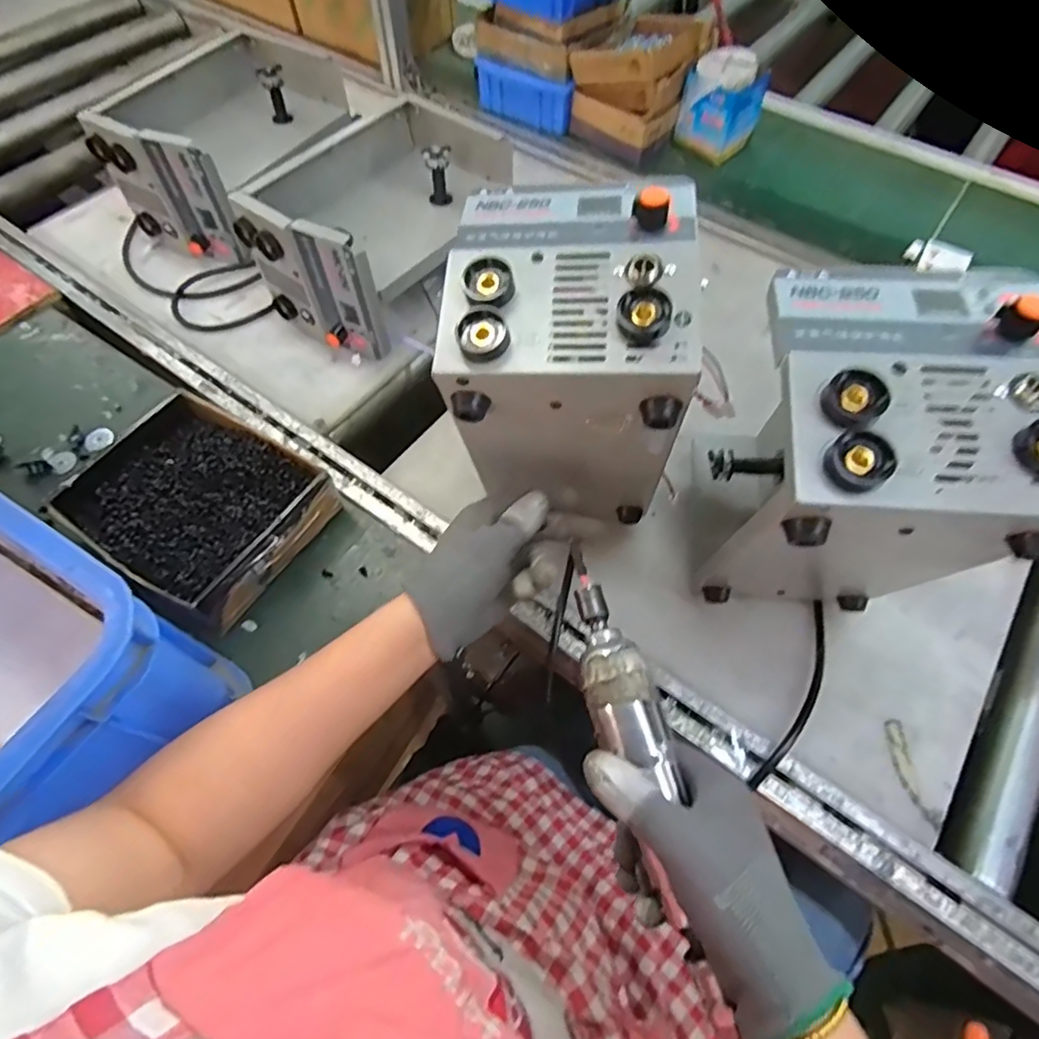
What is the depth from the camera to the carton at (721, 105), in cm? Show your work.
Edges: (741, 45), (709, 162)
Actual span across the view ~ 18.5 cm
Span in pixels = sqrt((741 - 709)**2 + (162 - 45)**2) = 121 px
Focal length ~ 590 px
Depth = focal length * actual span / span in pixels = 590 * 18.5 / 121 = 90.2 cm
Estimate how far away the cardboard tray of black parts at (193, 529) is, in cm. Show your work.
Edges: (281, 445), (141, 599)
Actual span across the view ~ 20.2 cm
Span in pixels = sqrt((281 - 141)**2 + (599 - 445)**2) = 208 px
Depth = focal length * actual span / span in pixels = 590 * 20.2 / 208 = 57.3 cm
